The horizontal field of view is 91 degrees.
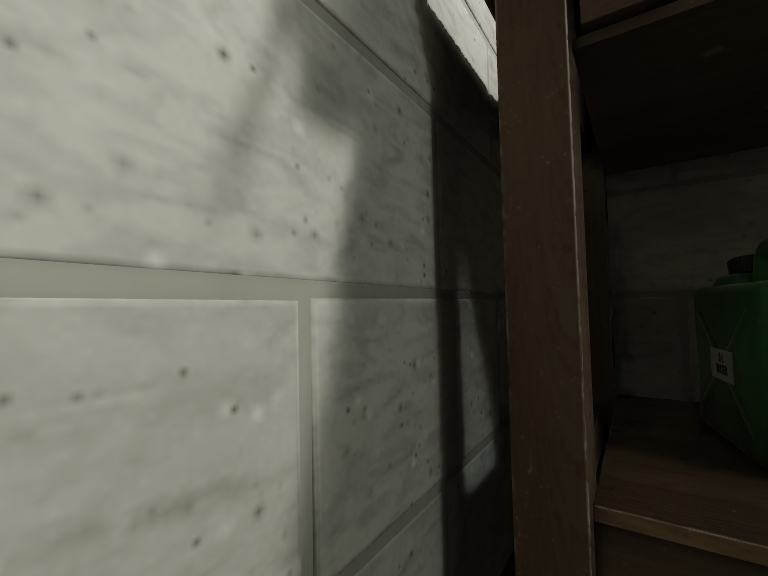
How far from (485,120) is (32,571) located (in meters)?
0.70

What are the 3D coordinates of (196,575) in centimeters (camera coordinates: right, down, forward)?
(-10.0, 15.3, 20.1)

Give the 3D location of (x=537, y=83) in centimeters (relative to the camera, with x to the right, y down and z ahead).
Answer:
(15.4, -20.6, 38.1)

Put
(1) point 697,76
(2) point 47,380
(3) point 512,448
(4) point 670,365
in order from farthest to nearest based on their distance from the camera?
1. (4) point 670,365
2. (1) point 697,76
3. (3) point 512,448
4. (2) point 47,380

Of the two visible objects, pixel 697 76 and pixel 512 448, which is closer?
pixel 512 448

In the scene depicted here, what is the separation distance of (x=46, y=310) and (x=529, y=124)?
40.6cm

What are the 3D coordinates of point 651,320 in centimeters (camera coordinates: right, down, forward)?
(56.1, 6.8, 79.5)

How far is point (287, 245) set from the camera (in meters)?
0.26

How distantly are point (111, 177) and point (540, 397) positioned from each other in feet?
1.23

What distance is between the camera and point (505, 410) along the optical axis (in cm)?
66.1

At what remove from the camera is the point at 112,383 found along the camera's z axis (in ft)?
0.57

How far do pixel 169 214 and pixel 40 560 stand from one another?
6.13 inches

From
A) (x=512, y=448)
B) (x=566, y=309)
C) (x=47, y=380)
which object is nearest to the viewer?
(x=47, y=380)

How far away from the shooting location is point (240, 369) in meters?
0.23

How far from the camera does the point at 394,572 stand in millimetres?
357

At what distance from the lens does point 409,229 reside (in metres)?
0.41

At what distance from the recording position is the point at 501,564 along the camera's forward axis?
608 mm

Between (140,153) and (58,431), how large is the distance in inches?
5.13

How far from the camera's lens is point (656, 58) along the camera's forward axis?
0.40 meters

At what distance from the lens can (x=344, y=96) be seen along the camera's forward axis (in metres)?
0.33

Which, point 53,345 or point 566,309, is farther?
point 566,309

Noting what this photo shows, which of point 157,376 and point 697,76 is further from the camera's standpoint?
point 697,76

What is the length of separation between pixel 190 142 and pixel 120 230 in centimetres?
6.4
